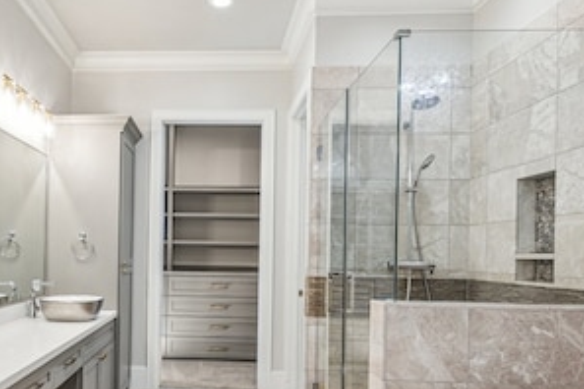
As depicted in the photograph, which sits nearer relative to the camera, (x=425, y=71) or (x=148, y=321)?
(x=425, y=71)

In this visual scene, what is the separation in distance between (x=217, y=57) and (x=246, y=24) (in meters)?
0.58

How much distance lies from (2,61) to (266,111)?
2.15 metres

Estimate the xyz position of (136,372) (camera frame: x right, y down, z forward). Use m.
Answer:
(-1.26, 1.45, 4.16)

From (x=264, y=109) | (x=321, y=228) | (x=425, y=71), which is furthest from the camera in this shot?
(x=264, y=109)

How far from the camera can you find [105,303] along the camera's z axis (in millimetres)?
3611

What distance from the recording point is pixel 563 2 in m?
2.95

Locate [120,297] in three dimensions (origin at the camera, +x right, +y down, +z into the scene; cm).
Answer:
(-125, 75, 377)

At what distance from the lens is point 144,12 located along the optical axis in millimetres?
3636

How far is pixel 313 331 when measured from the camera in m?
3.70

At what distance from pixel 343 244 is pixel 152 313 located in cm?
185

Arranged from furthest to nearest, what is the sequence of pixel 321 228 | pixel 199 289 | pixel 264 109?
pixel 199 289 → pixel 264 109 → pixel 321 228

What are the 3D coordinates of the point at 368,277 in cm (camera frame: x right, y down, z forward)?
(32, 39, 257)

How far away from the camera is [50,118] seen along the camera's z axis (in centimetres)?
358

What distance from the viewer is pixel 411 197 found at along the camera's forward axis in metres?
2.76

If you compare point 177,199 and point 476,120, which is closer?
point 476,120

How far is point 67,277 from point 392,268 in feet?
7.69

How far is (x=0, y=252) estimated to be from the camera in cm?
265

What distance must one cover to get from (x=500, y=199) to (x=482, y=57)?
711mm

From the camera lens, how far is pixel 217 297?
5499mm

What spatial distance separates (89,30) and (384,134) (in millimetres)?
2372

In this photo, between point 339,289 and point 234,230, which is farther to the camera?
point 234,230

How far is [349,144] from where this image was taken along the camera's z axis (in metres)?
3.08
